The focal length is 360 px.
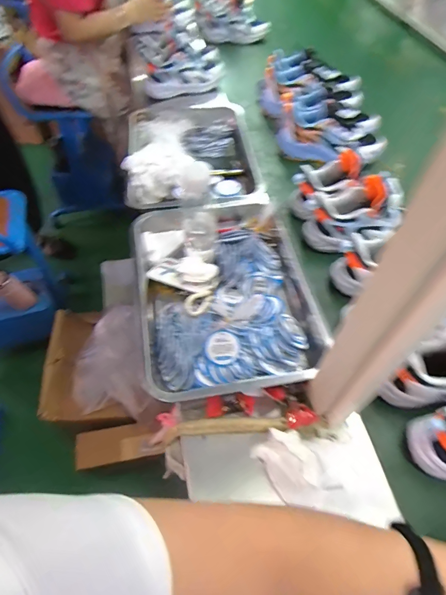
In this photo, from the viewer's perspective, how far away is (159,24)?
115.4 cm

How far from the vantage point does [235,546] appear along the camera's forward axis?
27.2 centimetres

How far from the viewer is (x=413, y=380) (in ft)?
1.581

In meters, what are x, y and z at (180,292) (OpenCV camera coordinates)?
(-0.070, -0.009, 0.602)

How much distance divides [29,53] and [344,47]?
1.209 meters

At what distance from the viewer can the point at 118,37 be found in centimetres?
115.7

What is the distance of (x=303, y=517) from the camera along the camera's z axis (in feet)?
1.017

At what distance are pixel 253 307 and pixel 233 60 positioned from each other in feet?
3.653

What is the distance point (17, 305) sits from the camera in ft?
3.483

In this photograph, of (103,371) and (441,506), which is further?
(103,371)

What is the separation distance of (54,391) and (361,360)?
833mm

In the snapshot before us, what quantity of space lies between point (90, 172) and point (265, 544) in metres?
1.574

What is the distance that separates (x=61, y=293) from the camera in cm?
133.4

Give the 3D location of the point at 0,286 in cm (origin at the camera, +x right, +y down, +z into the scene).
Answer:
(-60.2, -2.9, 98.5)

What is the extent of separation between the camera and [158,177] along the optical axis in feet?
2.301

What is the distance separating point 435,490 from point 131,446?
69.5 centimetres

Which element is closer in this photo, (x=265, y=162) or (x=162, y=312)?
(x=162, y=312)

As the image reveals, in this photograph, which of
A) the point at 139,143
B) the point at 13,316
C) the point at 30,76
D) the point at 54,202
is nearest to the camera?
the point at 139,143

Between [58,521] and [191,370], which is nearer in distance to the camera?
[58,521]

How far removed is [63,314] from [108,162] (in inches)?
29.03

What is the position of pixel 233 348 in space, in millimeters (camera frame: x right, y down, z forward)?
(15, 70, 499)

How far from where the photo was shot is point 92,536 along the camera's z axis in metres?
0.200

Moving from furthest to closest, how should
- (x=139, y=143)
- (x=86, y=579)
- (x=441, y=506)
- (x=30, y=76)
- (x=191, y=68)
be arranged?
(x=30, y=76)
(x=191, y=68)
(x=139, y=143)
(x=441, y=506)
(x=86, y=579)
